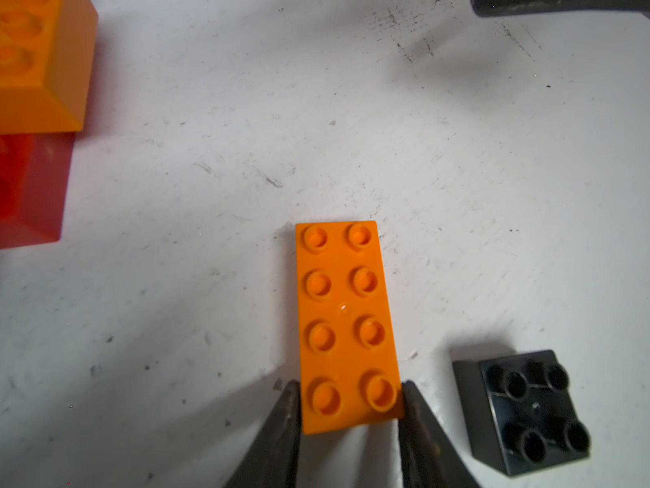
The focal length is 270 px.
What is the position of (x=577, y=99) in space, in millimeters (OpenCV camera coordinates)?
(180, -96, 176)

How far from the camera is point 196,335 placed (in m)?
0.106

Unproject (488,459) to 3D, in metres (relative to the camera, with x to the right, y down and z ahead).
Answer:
(0.058, 0.071, 0.093)

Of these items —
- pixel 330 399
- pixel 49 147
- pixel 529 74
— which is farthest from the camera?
pixel 529 74

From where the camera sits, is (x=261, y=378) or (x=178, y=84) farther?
(x=178, y=84)

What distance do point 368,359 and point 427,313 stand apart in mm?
41

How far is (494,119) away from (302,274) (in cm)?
15.4

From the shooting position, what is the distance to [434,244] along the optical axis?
127 millimetres

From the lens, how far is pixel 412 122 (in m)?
0.152

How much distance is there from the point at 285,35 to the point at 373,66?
2.22 inches

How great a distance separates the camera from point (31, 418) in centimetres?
9.5

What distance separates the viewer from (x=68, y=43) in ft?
0.365

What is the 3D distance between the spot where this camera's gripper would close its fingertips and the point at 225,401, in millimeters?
43

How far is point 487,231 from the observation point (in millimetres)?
131

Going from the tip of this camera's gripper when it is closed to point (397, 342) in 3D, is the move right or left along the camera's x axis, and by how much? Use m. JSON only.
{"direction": "right", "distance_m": 0.021}

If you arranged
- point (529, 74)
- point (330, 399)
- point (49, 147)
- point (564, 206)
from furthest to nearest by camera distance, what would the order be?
point (529, 74) > point (564, 206) > point (49, 147) > point (330, 399)

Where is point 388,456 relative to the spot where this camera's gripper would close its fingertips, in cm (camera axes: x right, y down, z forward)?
(1.4, 2.3, 0.2)

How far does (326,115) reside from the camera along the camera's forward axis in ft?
0.485

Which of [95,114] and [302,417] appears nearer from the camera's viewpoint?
[302,417]

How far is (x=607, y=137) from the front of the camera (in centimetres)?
16.6

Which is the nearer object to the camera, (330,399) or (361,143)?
(330,399)

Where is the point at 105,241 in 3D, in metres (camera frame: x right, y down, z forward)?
(-0.085, -0.001, 0.116)

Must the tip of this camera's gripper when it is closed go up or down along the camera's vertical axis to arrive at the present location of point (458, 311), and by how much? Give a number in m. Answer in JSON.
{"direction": "up", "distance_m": 0.021}

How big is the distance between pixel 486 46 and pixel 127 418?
275mm

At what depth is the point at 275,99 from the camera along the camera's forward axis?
148mm

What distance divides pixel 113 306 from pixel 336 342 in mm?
83

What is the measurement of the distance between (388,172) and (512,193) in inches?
2.80
